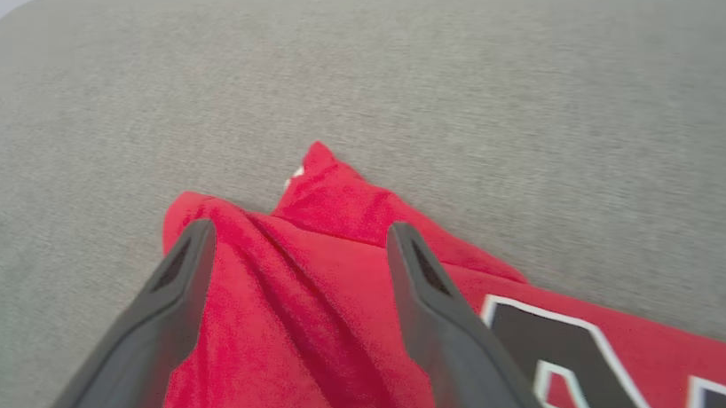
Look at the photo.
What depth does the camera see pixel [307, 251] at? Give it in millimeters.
172 mm
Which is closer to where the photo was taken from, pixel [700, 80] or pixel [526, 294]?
pixel [526, 294]
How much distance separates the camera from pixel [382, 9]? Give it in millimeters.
319 mm
